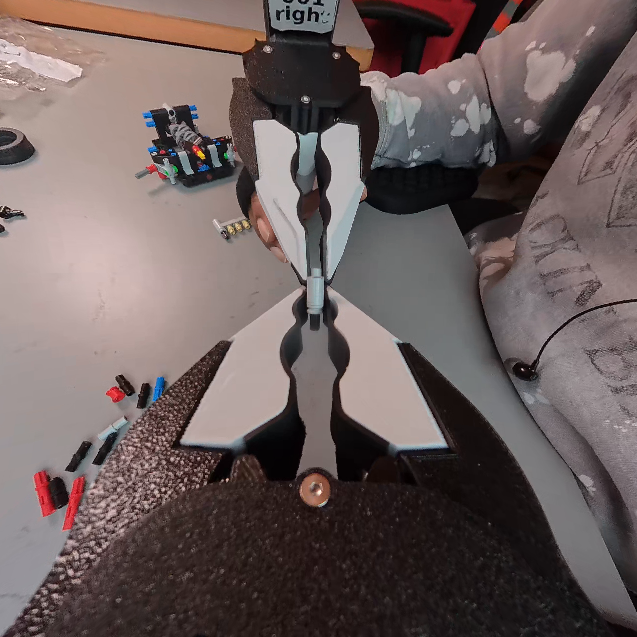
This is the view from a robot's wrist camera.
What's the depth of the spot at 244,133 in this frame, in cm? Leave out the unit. 15.8
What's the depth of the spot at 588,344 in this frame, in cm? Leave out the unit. 17.8
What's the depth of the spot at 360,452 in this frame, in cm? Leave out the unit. 7.2
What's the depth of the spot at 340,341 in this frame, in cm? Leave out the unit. 10.1
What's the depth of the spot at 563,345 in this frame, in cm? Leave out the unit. 18.9
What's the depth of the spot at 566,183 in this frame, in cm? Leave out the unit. 20.6
